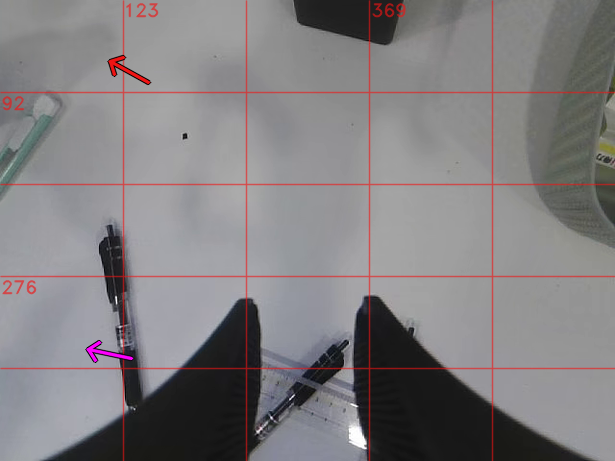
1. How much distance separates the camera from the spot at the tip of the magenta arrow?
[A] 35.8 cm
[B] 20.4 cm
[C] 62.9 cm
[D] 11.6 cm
A
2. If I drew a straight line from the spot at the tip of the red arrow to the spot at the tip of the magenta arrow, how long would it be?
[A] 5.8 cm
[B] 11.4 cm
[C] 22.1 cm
C
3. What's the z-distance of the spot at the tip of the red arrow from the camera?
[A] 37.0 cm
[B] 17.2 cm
A
